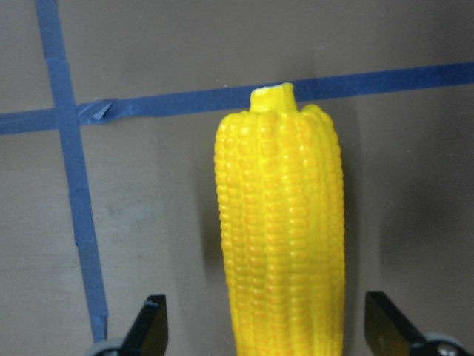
Distance of the corn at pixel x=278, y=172 from the lens, in cm?
Around 12.3 centimeters
vertical gripper-frame offset to the corn, in cm?
6.4 centimeters up
Left/right offset of the corn with respect to the end effector, in cm?
0.3 centimeters to the right
